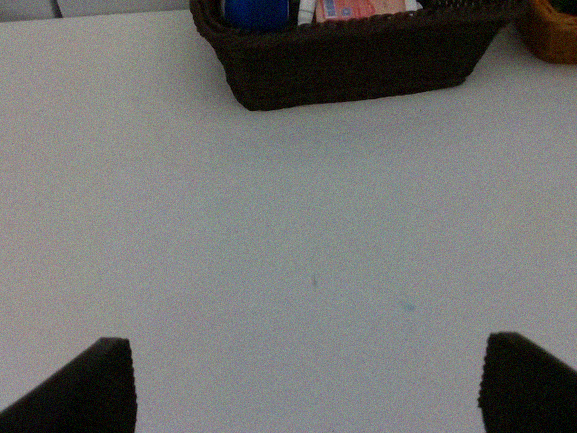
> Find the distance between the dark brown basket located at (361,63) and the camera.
~18.8 in
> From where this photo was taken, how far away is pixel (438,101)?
~20.8 in
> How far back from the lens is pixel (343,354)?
~14.3 in
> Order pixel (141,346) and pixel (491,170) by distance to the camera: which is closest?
pixel (141,346)
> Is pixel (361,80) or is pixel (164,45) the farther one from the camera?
pixel (164,45)
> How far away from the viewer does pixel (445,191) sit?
~17.9 in
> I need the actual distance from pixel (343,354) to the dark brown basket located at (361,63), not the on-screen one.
~9.9 in
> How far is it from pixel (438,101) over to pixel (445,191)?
~4.6 in
